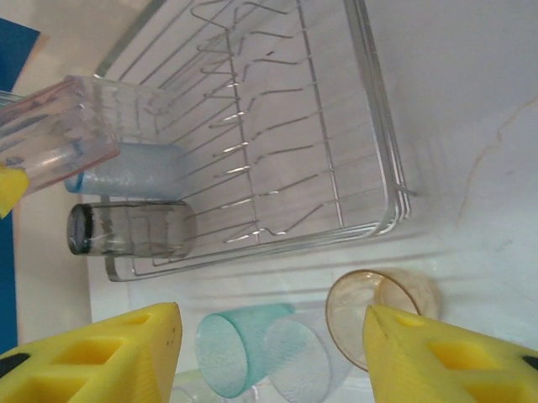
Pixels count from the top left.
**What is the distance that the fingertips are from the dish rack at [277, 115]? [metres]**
0.327 metres.

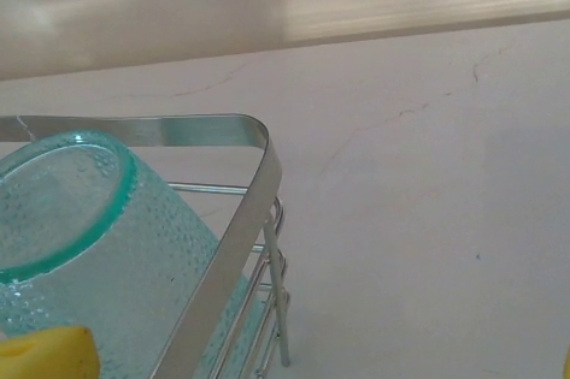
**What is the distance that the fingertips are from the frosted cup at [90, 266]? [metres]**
0.063 metres.

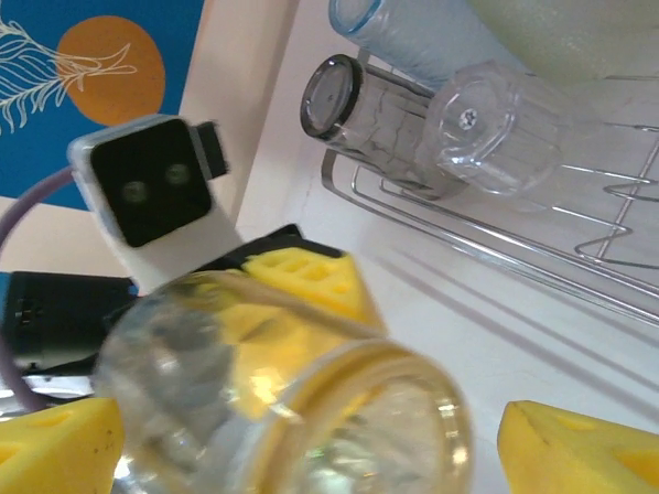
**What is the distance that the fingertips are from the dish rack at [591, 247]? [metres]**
0.293 metres.

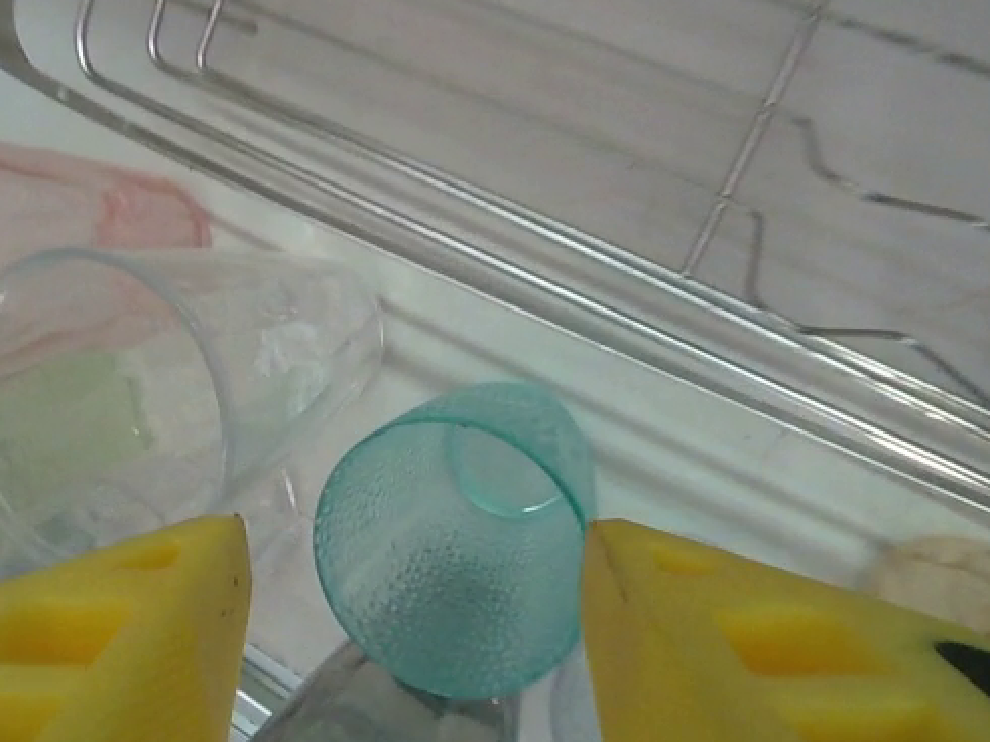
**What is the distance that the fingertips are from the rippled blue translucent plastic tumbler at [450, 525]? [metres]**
0.200 metres.

